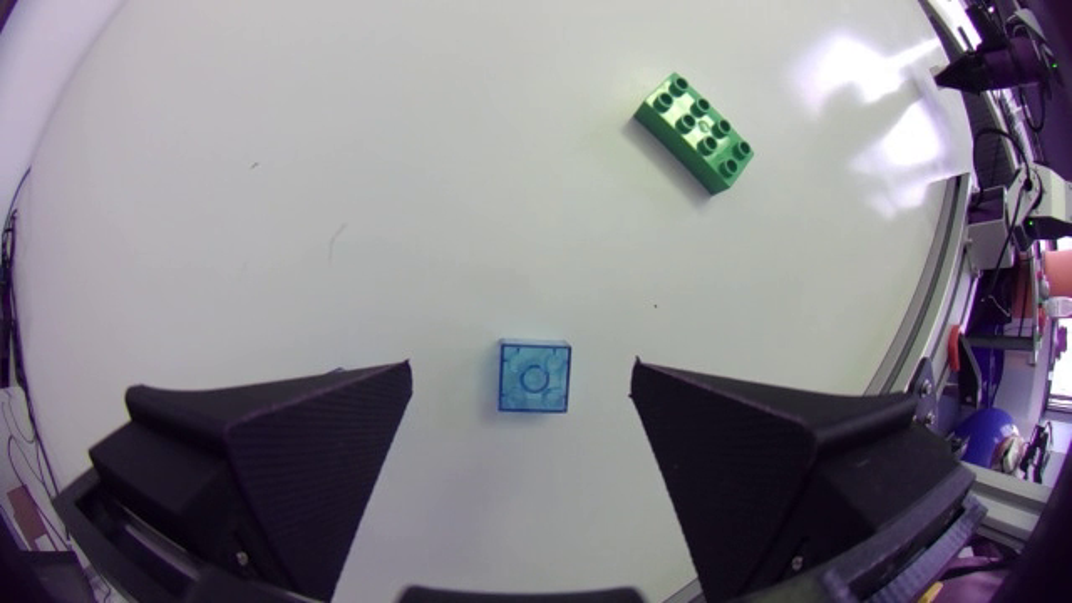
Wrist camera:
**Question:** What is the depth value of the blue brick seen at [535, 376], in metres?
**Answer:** About 0.16 metres

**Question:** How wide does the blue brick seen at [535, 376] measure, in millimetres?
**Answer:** About 30 millimetres

